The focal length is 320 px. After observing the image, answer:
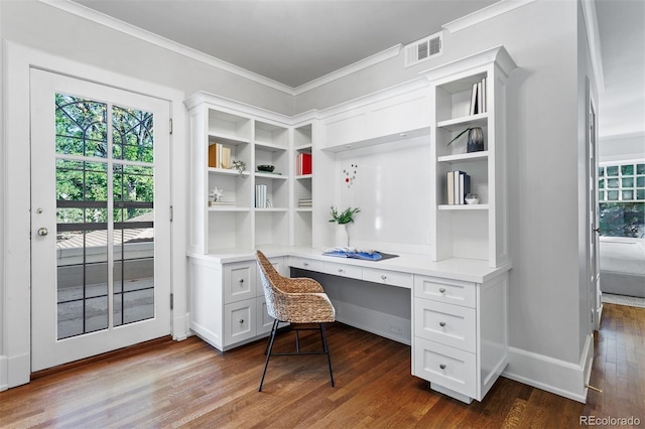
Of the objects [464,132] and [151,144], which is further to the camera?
[151,144]

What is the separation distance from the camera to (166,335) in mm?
2965

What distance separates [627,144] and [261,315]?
7844 millimetres

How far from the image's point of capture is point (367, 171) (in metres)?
3.26

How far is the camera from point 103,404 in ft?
6.46

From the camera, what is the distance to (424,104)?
2600mm

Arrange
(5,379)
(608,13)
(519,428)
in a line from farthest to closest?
(608,13) → (5,379) → (519,428)

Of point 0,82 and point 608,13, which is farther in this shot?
point 608,13

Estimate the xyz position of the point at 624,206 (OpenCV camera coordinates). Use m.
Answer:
(5.95, -0.15, 6.34)

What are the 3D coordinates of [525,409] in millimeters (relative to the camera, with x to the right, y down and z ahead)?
(1218, 1170, 1930)

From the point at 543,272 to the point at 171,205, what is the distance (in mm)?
3063

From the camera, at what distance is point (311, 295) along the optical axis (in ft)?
7.36

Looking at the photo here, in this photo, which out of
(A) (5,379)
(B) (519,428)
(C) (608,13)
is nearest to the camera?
(B) (519,428)

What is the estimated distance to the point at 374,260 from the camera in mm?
2533

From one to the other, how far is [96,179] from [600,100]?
632cm

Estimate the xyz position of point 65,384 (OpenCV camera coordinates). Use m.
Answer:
(-1.76, 1.16, 2.20)

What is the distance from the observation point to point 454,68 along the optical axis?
7.50ft

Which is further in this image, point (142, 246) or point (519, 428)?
point (142, 246)

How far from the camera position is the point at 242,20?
8.58 ft

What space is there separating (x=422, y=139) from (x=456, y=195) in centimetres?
71

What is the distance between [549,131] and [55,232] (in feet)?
11.8

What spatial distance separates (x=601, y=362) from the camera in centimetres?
253

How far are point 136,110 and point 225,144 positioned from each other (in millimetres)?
835
